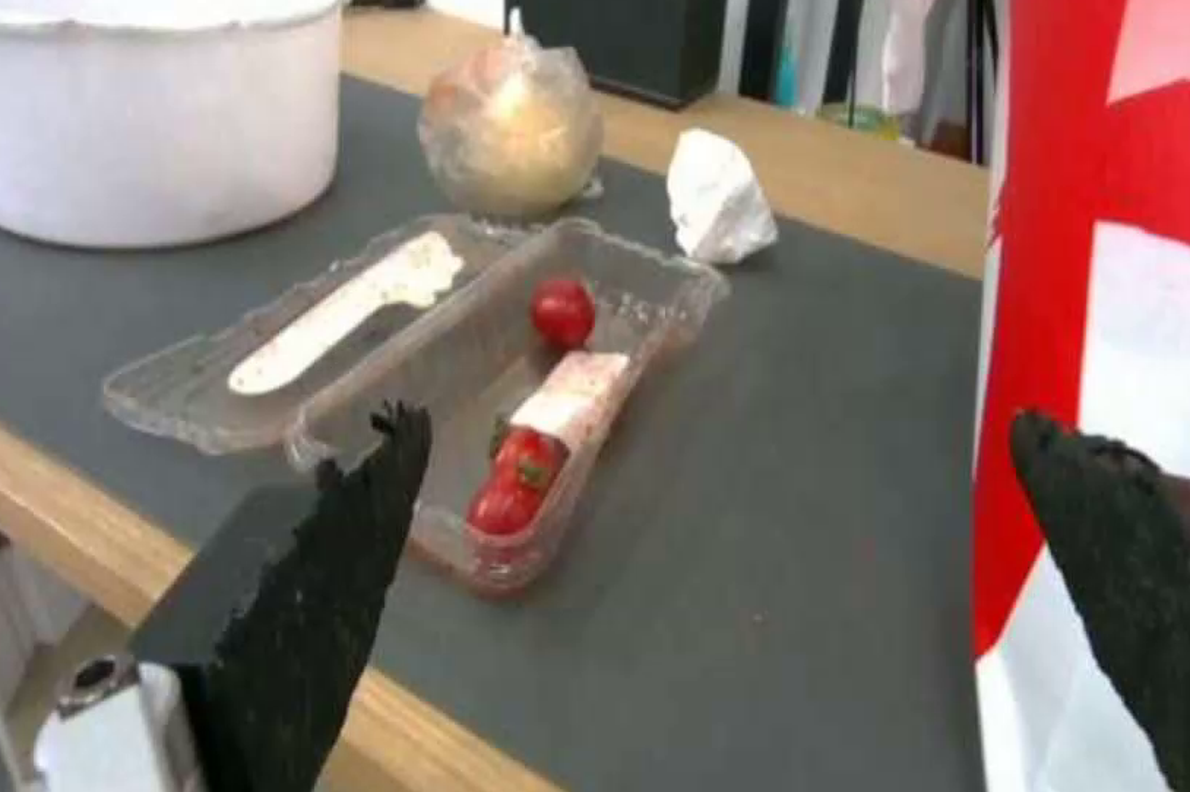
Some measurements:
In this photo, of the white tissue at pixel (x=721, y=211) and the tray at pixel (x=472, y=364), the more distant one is the white tissue.
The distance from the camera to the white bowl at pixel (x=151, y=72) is 33.5 cm.
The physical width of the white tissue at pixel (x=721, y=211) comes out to 5.4 cm.
